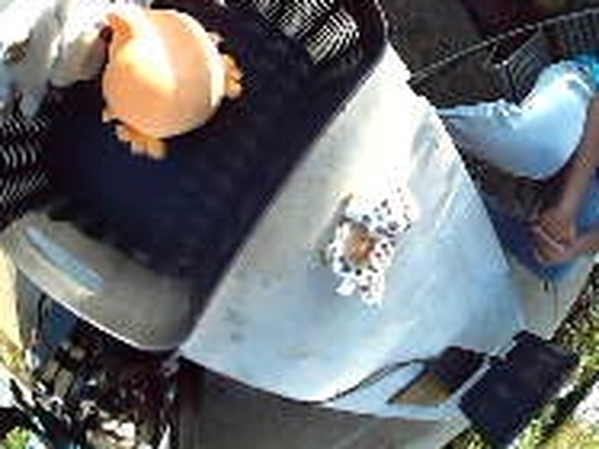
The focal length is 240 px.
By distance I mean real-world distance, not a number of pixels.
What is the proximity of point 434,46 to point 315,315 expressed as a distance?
109.4cm

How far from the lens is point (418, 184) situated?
36.5 cm

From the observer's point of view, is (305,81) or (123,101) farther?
(305,81)

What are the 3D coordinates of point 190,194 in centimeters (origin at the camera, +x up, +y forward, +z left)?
(3.4, 28.6, 13.5)

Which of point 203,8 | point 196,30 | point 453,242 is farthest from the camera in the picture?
point 453,242

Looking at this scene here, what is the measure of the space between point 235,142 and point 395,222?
21.8 centimetres

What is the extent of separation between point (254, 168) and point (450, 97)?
3.414 feet

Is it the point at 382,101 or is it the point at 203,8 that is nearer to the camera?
the point at 203,8

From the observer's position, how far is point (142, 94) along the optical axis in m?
0.163

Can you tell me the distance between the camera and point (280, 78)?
0.263 meters

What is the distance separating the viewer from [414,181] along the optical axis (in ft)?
1.186

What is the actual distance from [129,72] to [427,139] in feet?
1.318

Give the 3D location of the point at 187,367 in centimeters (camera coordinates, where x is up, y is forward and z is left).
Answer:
(-32.6, 48.7, 25.7)

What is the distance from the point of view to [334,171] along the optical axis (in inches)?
12.76

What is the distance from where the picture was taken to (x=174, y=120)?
0.636 ft

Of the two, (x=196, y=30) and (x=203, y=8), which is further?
(x=203, y=8)

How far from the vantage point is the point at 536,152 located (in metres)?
0.289

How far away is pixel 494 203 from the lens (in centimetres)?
80.1

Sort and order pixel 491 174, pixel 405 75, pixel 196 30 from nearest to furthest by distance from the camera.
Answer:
pixel 196 30 < pixel 405 75 < pixel 491 174

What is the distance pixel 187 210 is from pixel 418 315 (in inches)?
18.87

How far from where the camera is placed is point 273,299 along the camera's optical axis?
375mm

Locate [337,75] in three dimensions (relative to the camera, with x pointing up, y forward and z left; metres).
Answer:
(0.146, 0.208, -0.035)

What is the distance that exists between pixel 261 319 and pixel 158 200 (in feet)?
0.772
